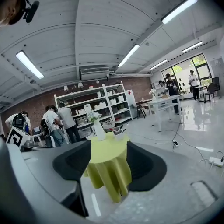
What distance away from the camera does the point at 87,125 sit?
238.3 centimetres

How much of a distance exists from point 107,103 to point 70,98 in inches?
64.37

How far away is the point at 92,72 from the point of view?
2372mm

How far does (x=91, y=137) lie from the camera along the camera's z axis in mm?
2173

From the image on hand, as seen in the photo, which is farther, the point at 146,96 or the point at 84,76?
the point at 146,96

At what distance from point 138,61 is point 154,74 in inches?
92.83

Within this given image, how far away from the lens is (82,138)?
2219mm

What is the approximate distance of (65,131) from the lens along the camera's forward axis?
1968 mm

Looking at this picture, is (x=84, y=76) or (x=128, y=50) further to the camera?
(x=84, y=76)

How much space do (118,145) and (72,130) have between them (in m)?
1.780

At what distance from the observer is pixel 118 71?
3441 millimetres

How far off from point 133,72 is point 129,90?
6.376 ft

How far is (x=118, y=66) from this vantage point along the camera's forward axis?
2349 mm

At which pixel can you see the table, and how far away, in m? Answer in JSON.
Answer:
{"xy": [107, 154], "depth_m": 0.438}

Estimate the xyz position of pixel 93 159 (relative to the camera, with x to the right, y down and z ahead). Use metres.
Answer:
(-0.131, 0.343, 0.413)

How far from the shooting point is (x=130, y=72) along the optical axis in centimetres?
395.8

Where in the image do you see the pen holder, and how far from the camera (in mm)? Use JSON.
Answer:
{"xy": [118, 130], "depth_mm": 690}

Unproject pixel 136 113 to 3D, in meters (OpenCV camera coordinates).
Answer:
(1.192, 0.079, 3.220)
